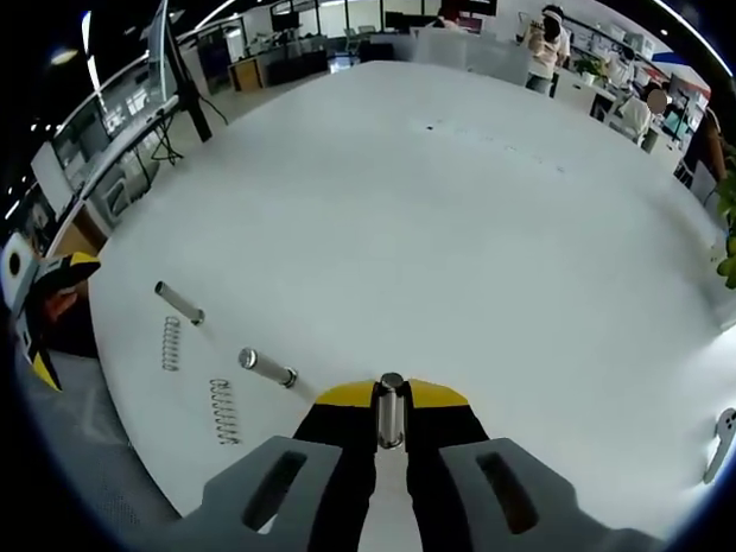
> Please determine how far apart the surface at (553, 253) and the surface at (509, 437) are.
7.0 in
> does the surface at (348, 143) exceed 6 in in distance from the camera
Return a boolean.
true
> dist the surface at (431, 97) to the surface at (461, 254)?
17.8 in
